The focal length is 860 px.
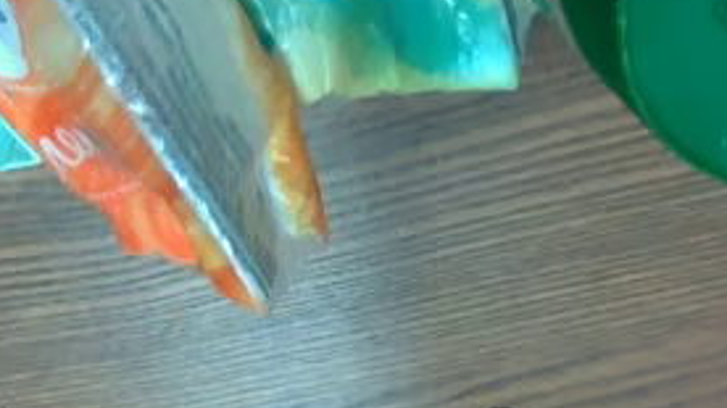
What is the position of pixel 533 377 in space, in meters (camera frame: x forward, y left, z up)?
(0.257, -0.047, -0.049)

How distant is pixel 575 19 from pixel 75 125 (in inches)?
2.94

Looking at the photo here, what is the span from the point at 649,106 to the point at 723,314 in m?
0.157

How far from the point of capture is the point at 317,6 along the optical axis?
128 mm

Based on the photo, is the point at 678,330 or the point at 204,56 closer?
the point at 204,56

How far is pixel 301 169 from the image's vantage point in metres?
0.144

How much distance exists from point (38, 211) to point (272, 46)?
10.2cm

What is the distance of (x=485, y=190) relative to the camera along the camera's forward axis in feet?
0.721

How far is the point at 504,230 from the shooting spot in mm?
227

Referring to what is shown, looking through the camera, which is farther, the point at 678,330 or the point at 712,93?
the point at 678,330

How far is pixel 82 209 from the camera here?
0.209 m

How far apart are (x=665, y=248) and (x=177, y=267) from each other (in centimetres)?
12.8

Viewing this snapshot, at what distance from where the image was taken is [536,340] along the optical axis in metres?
0.249

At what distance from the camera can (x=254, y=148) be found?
0.441ft

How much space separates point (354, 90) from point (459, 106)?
0.228ft

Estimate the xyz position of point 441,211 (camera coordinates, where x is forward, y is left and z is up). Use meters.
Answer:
(0.221, -0.019, -0.002)

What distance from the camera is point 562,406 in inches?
10.42

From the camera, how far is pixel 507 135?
212 millimetres

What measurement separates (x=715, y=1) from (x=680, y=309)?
0.158 m

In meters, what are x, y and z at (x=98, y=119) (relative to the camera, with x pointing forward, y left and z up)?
(0.121, 0.039, 0.012)
